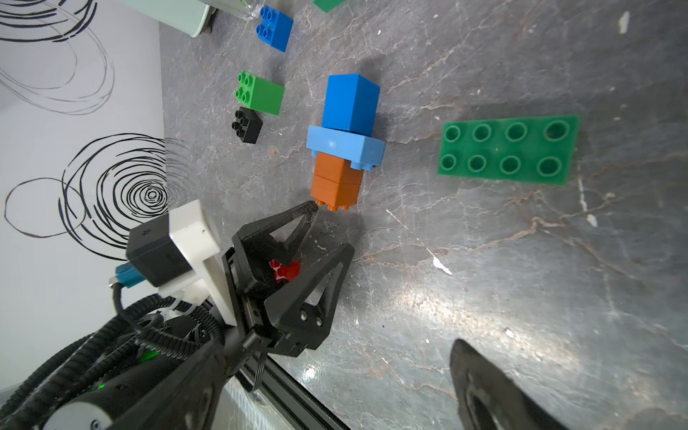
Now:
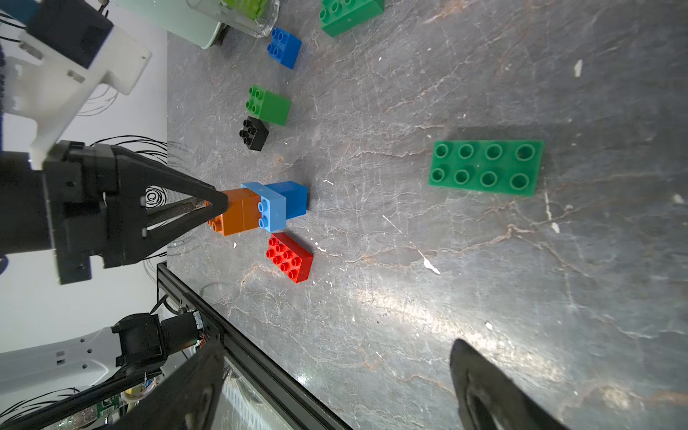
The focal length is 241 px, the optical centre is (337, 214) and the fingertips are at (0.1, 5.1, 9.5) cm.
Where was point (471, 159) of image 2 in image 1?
[488, 142]
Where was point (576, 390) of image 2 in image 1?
[616, 410]
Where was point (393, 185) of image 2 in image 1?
[397, 175]
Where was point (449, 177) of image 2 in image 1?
[461, 164]
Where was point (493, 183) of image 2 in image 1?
[516, 169]
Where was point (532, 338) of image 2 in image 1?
[562, 348]
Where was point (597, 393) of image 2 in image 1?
[643, 416]
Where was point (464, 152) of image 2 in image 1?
[479, 134]
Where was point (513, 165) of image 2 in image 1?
[541, 146]
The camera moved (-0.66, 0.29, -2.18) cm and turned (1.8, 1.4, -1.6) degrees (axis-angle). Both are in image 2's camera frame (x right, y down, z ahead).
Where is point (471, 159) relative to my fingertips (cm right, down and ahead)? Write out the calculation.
In image 1: (488, 142)
Lens distortion: small
With the camera's turn undone = (488, 142) rotated by (-1.8, -1.4, 1.6) degrees = (480, 155)
Shift in x = 480 - 471 = 9 px, too small to triangulate
Estimated depth ~ 16.5 cm
Right of the camera ~ 9.2 cm
Down from the camera ~ -3.5 cm
Offset = (right, down, depth) - fingertips = (9.2, -3.5, 16.5) - (0.1, 5.1, 9.5) = (9.1, -8.6, 7.0) cm
Between the fingers? no
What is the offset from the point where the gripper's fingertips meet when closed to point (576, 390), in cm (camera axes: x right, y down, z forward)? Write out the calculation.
In image 1: (616, 410)
Lens distortion: small
With the camera's turn undone = (616, 410) rotated by (-1.8, -1.4, 1.6) degrees = (604, 425)
Shift in y = 425 - 390 = 35 px
Pixels from centre = 425 - 214 = 211 px
Depth = (focal length * move down - pixels from centre * move ahead) / shift = (241 * 0.29 - 211 * (-2.18)) / 35 = (69.89 - (-459.98)) / 35 = 529.87 / 35 = 15.1 cm
Right of the camera ~ 15.0 cm
Down from the camera ~ 10.3 cm
Offset = (right, down, depth) - fingertips = (15.0, 10.3, 15.1) - (0.1, 5.1, 9.5) = (14.9, 5.2, 5.6) cm
Between the fingers? no
